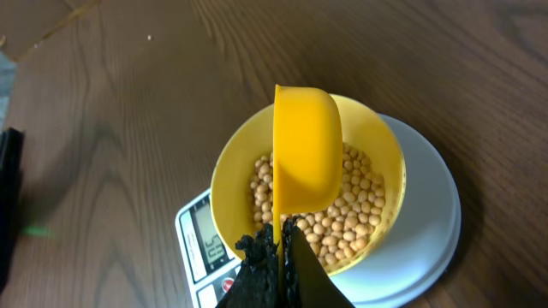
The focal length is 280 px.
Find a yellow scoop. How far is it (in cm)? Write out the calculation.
Pixel: (306, 165)
Edges: (273, 164), (340, 164)
Size in the image = 340 - 273 = 67 px
Real size ≈ 2.9 cm
Depth = focal length · real size / size in the image = 280 · 2.9 / 67 = 12.1 cm
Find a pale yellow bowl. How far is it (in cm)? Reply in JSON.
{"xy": [368, 135], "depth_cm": 18.2}
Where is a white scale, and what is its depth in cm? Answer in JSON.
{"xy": [402, 269], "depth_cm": 16.3}
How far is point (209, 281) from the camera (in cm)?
22.3
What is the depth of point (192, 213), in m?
0.26
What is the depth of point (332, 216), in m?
0.18
